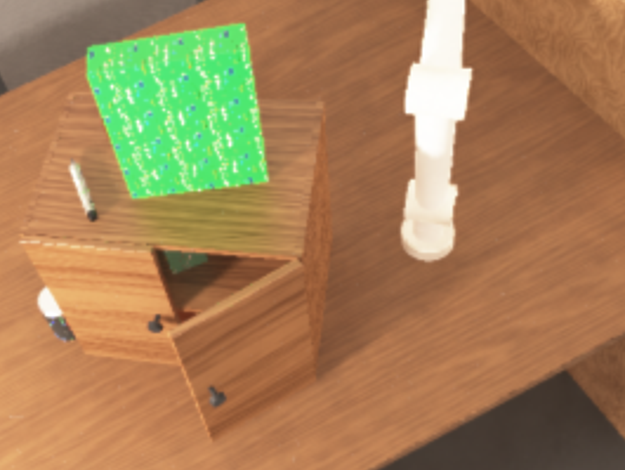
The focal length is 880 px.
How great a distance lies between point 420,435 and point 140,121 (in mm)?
733

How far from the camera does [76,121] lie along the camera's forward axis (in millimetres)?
1435

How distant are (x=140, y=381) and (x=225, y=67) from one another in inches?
28.35

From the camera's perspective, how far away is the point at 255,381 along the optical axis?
4.794ft

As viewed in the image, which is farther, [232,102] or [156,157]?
[156,157]

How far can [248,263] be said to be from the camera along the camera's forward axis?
1.500m

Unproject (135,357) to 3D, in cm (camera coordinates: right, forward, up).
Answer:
(-33.2, 162.5, -23.1)

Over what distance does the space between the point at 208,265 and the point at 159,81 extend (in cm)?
44.7

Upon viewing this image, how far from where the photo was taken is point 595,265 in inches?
67.38

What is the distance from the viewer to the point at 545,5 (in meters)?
1.868

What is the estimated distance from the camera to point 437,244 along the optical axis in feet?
5.605

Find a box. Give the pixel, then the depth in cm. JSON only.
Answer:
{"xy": [180, 109], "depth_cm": 118.5}

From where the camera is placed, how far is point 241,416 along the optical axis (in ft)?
5.033

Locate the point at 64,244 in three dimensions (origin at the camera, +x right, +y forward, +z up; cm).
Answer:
(-37.8, 130.1, -1.6)

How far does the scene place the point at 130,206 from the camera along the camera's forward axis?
1334mm

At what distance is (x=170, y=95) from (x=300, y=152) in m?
0.280
